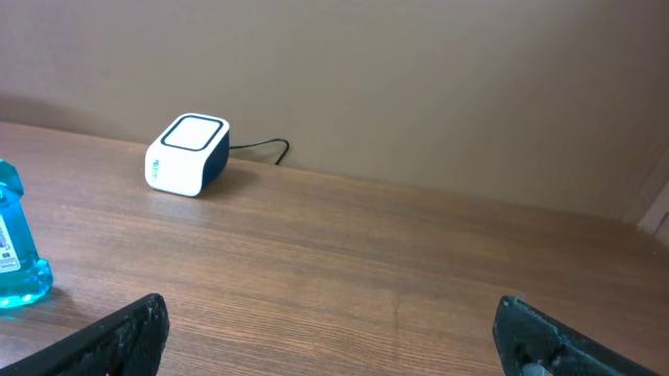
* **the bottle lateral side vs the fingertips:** left
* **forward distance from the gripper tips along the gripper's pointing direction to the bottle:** 154 millimetres
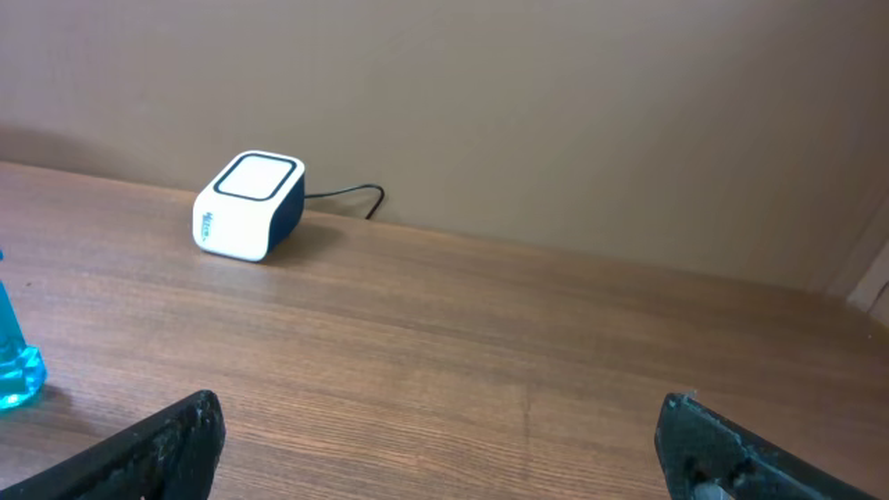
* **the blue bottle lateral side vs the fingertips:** left
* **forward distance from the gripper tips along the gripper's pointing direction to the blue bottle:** 152 millimetres
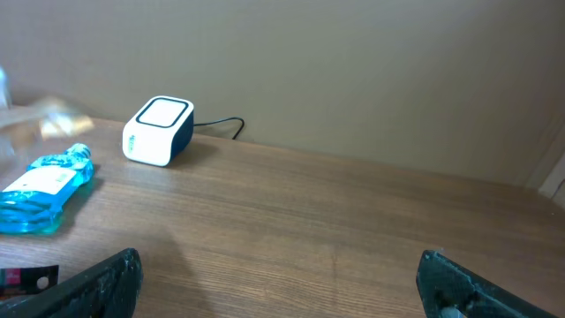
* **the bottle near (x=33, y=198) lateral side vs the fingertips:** left
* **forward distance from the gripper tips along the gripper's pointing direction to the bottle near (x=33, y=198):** 203 millimetres
